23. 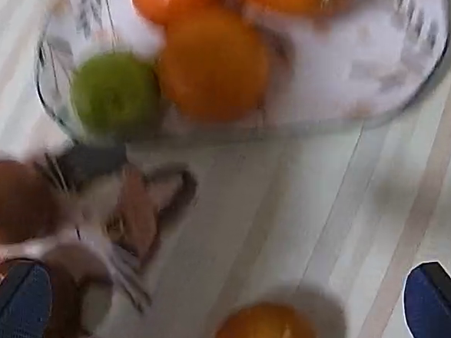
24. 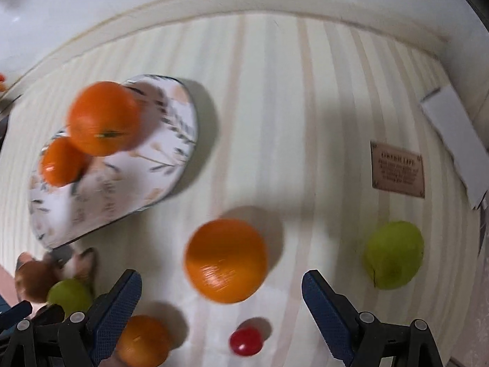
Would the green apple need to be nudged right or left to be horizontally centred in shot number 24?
left
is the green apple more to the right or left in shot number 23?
left
